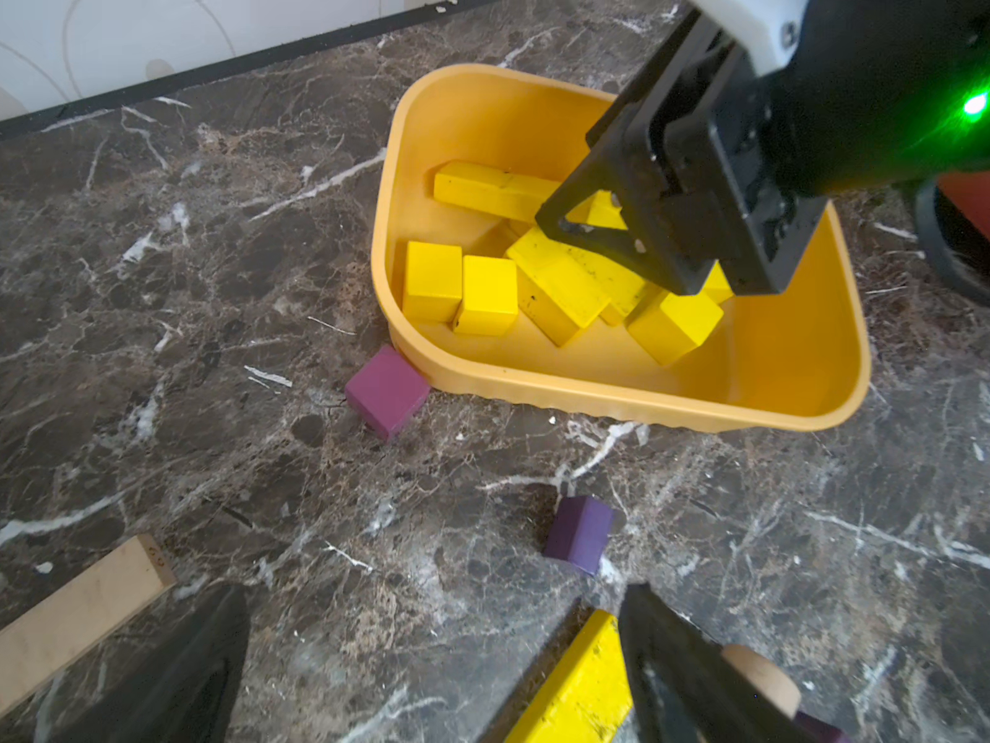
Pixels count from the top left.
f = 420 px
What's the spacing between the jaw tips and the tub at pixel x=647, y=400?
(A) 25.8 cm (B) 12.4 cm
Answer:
B
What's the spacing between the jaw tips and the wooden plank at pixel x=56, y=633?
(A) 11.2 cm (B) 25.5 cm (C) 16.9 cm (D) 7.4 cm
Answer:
C
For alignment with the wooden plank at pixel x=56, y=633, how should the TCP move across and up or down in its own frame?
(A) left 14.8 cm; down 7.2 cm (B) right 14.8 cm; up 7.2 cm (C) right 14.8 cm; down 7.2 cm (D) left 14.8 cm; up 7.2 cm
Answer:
A
